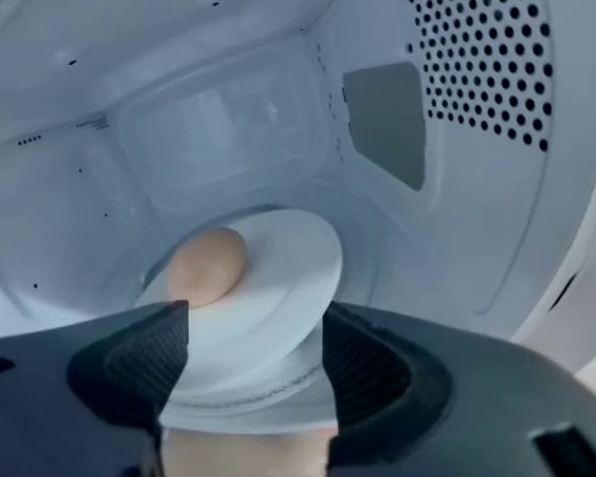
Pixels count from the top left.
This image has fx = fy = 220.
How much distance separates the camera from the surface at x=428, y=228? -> 0.132 m
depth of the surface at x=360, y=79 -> 0.142 m
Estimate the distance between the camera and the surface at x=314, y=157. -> 0.293 m
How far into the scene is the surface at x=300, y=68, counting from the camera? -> 0.220 m
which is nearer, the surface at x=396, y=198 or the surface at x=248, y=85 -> The surface at x=396, y=198
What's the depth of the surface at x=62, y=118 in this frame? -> 0.127 m
